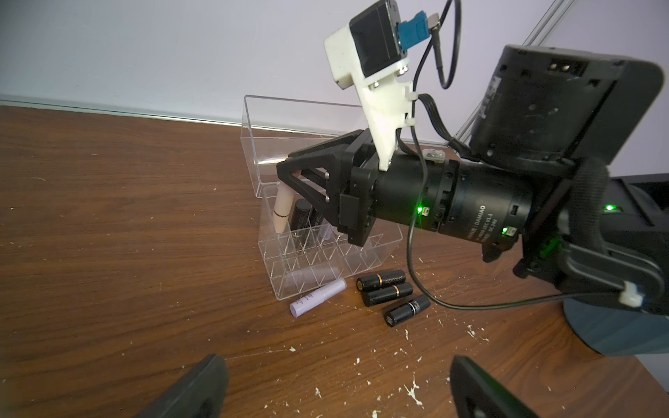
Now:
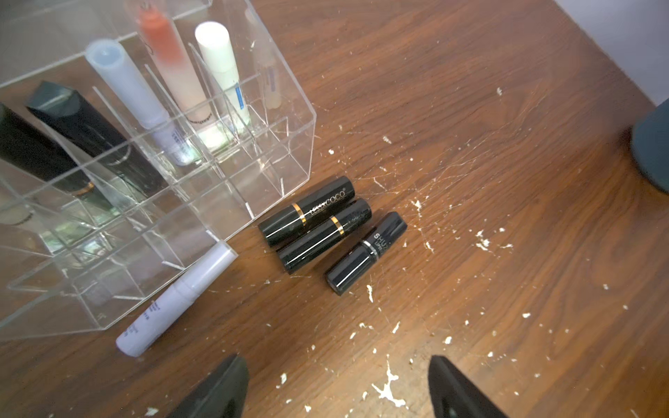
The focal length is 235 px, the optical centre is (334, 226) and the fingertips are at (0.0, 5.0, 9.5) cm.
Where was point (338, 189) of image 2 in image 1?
[399, 274]
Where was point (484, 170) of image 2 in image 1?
[473, 293]
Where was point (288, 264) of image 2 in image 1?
[372, 299]
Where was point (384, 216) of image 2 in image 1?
[419, 295]
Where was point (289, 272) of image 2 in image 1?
[367, 306]
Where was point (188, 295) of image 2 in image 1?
[323, 297]
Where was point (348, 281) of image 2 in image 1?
[399, 319]
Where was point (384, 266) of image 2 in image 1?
[415, 323]
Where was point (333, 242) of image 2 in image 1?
[393, 298]
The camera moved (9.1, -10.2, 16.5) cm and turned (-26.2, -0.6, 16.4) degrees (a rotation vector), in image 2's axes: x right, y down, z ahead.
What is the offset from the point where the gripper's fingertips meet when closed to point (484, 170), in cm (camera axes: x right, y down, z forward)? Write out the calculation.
Same point in image 1: (473, 293)
Lens distortion: small, but non-square pixels can throw off triangulation
Estimated depth ≈ 24.9 cm
Right of the camera ≈ 15.9 cm
Down from the camera ≈ -5.6 cm
Offset = (right, down, depth) - fingertips = (15.9, -5.6, 24.9) - (0.0, 5.0, 9.5) = (15.9, -10.6, 15.4) cm
Between the fingers? no
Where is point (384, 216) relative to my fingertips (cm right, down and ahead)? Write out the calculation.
Same point in image 1: (419, 295)
Lens distortion: small, but non-square pixels can throw off triangulation
Estimated depth ≈ 19.8 cm
Right of the camera = (x - centre x) · depth / focal length = (384 - 334) · 19.8 / 235 = 4.2 cm
Down from the camera = (y - centre y) · depth / focal length = (216 - 226) · 19.8 / 235 = -0.8 cm
Offset = (right, down, depth) - fingertips = (4.2, -0.8, 19.8) - (0.0, 5.0, 9.5) = (4.2, -5.8, 10.3) cm
Between the fingers? no
